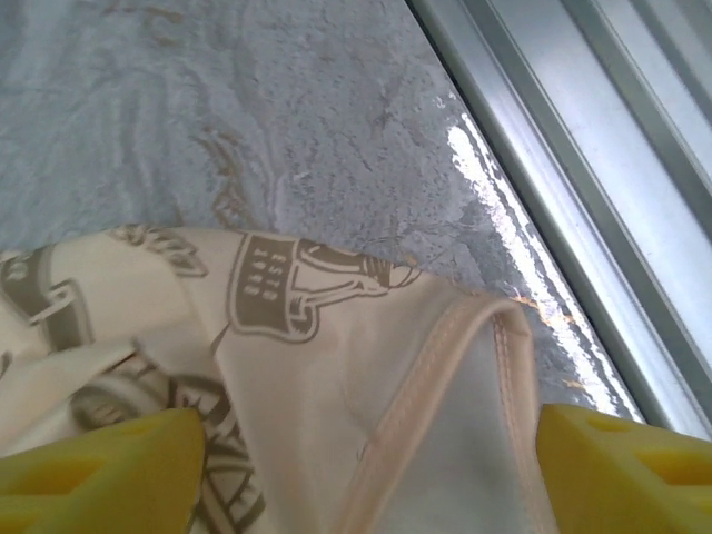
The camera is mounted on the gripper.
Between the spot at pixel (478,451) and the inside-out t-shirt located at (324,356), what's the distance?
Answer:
~5.5 centimetres
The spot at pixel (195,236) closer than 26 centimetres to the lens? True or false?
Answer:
true
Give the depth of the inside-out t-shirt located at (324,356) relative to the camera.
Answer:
~13.5 centimetres
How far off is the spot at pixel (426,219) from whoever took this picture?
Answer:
~14.0 centimetres
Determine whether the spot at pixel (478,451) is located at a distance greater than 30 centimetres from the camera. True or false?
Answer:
false
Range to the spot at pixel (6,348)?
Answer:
~13.6 centimetres
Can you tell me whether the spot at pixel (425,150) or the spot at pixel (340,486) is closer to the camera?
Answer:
the spot at pixel (340,486)
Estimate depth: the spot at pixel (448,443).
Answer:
~13.2 centimetres
